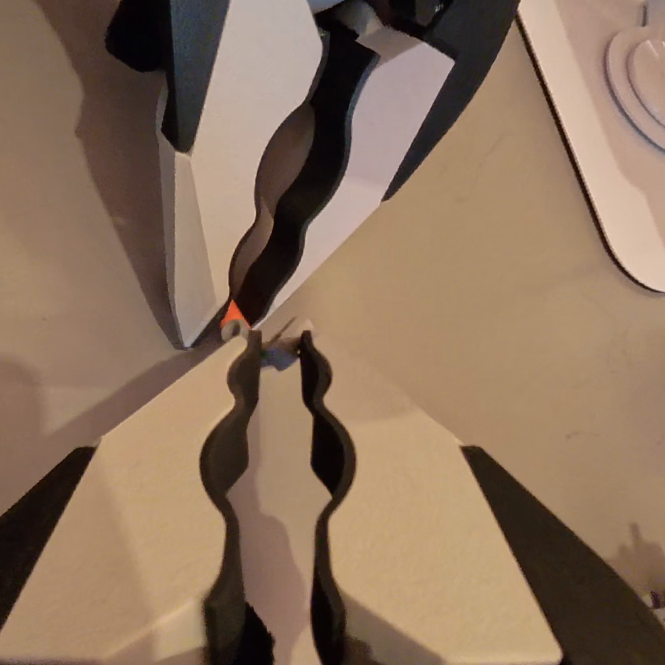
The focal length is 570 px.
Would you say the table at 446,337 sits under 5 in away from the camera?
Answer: no
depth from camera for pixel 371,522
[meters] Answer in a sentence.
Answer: From the lens, pixel 371,522 is about 0.079 m away.
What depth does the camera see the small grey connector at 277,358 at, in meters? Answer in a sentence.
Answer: From where the picture was taken, the small grey connector at 277,358 is about 0.164 m away.
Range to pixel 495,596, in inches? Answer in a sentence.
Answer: The range from the camera to pixel 495,596 is 2.7 in.
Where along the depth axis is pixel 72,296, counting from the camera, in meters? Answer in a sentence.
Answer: In this image, the depth of pixel 72,296 is roughly 0.178 m.
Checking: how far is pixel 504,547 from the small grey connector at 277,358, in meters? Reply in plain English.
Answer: Straight-line distance, pixel 504,547 to the small grey connector at 277,358: 0.098 m.
